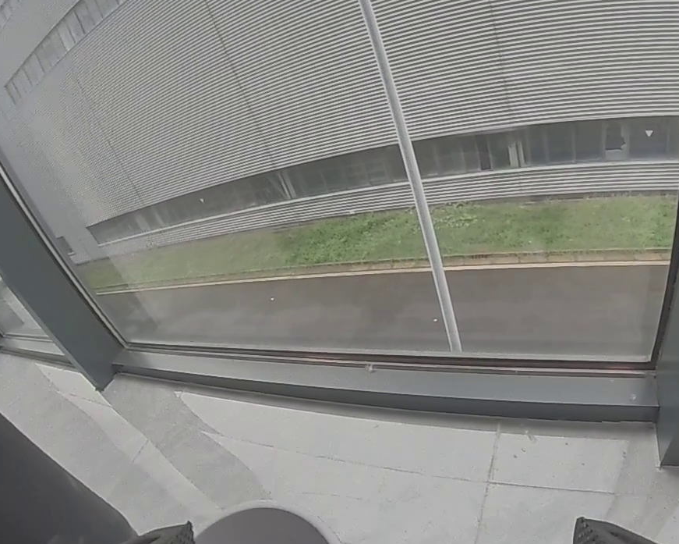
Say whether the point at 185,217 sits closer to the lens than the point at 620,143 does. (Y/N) N
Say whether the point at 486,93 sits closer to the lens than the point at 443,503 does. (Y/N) Y
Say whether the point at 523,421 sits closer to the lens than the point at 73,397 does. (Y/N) Y
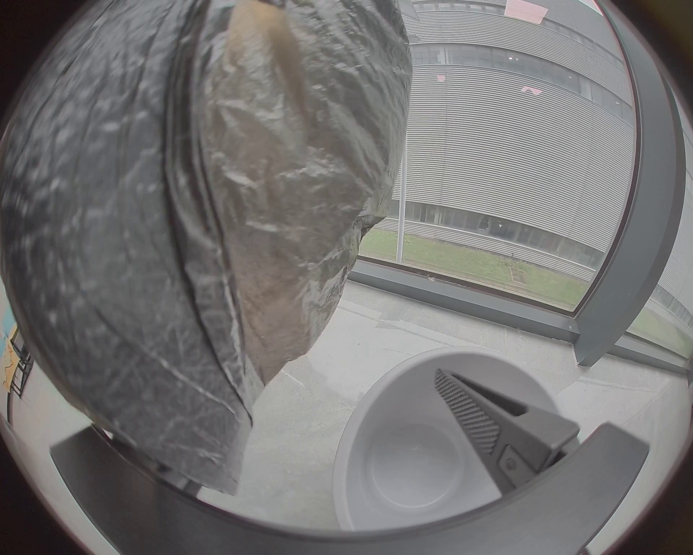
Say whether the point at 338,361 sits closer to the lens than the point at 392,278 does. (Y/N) Y
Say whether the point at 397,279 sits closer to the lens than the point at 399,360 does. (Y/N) N
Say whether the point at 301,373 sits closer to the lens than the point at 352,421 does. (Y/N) N
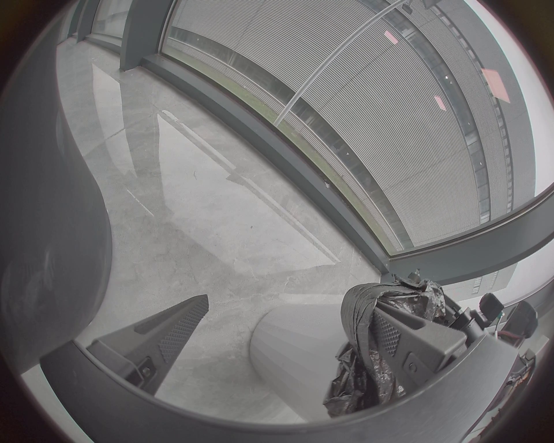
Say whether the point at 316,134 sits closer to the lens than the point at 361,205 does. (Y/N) Y
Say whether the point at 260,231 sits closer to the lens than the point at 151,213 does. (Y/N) N
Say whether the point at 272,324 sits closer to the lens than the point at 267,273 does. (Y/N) Y
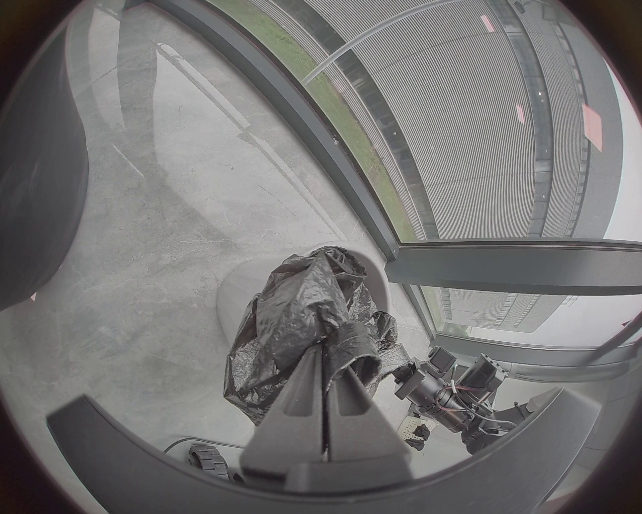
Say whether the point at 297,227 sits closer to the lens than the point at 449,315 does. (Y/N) Y
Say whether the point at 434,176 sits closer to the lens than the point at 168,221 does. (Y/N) N
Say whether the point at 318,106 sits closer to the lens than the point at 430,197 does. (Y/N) Y
